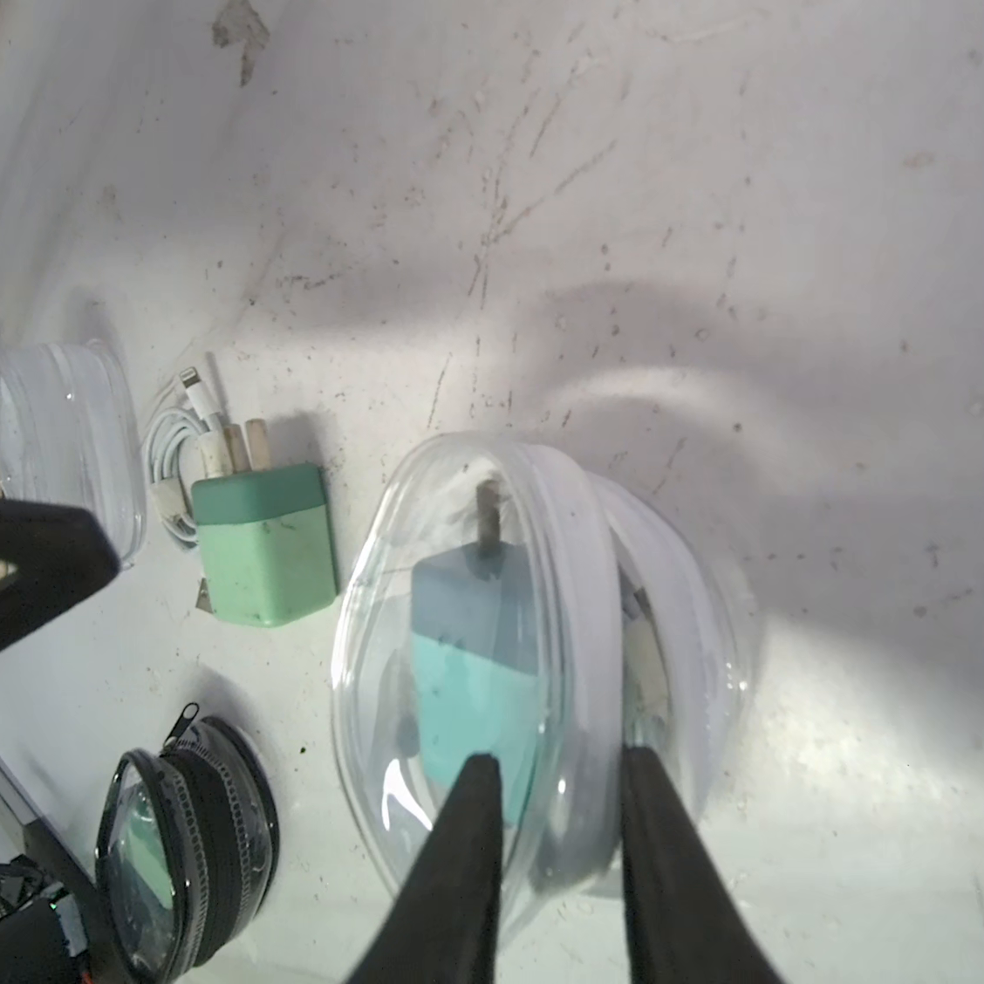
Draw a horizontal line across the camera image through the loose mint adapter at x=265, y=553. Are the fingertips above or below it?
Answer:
below
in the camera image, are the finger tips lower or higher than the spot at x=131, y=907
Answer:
higher
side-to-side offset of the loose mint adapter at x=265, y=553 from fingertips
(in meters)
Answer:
0.09 m to the left
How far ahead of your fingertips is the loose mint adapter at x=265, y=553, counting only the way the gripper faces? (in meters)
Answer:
~0.08 m
